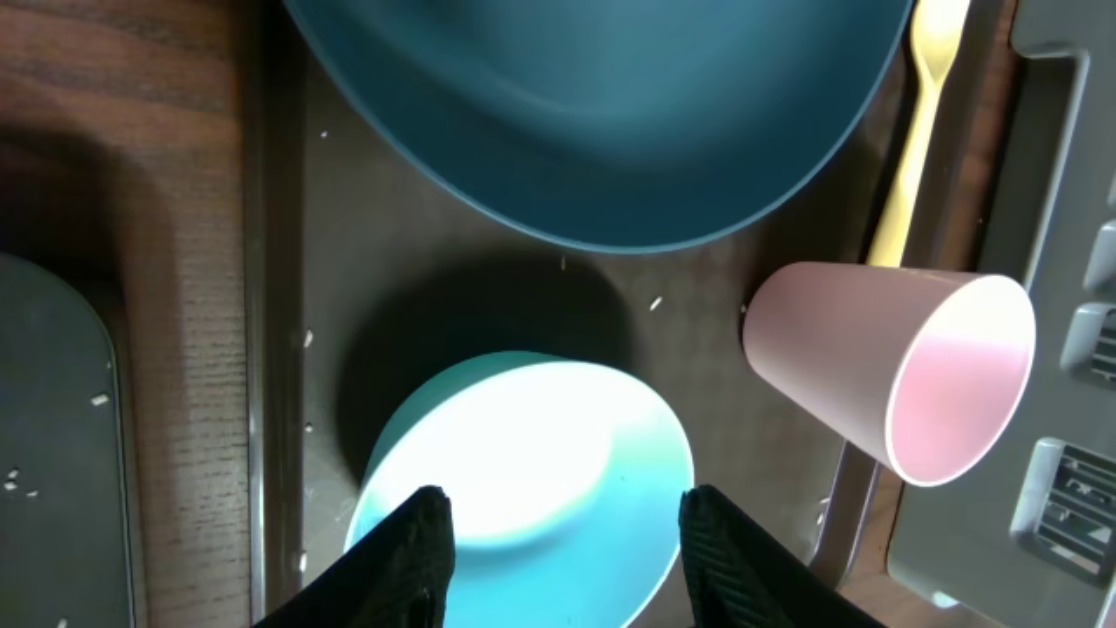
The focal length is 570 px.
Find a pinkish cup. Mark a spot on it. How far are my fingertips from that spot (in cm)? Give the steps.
Where the fingertips would meet: pixel (557, 515), depth ≈ 9.5 cm
Pinkish cup: pixel (893, 346), depth ≈ 17.9 cm
Forward = object depth - fingertip depth = 17.9 - 9.5 = 8.4 cm
Right of the fingertips ≈ 10.6 cm
Down from the fingertips ≈ -2.4 cm
Total distance = √(forward² + right² + down²) = √(8.4² + 10.6² + (-2.4)²) = 13.7 cm
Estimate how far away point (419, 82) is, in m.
0.167
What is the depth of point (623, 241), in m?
0.165
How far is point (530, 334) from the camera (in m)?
0.213
